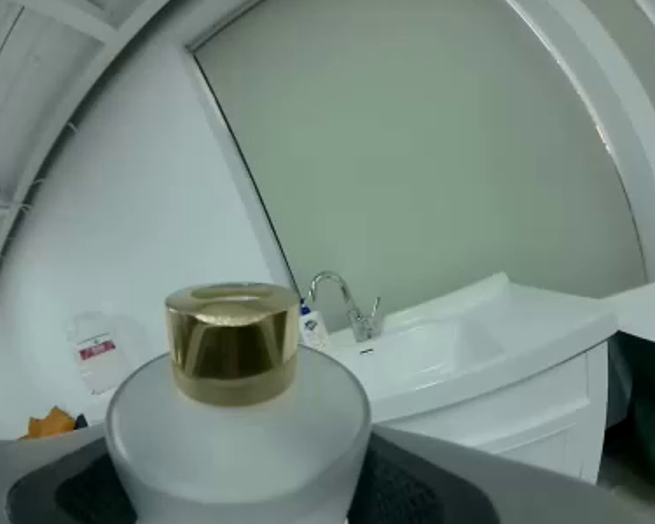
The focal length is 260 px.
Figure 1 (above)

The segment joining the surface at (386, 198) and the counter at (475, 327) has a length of 59.6 cm.
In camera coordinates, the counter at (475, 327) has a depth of 72.3 cm.
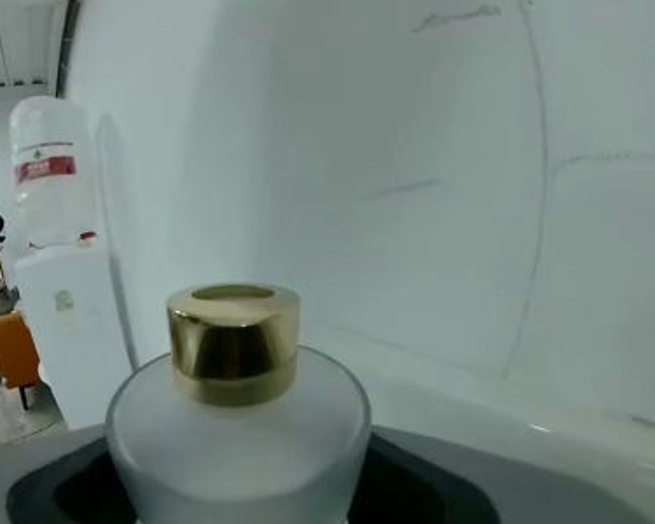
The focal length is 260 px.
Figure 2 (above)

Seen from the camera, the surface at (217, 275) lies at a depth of 27.9 cm.
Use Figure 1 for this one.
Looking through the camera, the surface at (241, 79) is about 124.1 cm away.
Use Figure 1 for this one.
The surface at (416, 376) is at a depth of 73.2 cm.
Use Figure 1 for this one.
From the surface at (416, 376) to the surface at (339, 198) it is 74.1 cm.
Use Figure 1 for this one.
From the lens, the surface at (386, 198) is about 110.3 cm away.
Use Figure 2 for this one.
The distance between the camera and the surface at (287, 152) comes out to 19.8 cm.
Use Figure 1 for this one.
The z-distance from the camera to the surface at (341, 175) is 114.1 cm.
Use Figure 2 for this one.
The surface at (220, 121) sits 23.9 cm from the camera.
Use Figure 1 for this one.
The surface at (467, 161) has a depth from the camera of 104.7 cm.
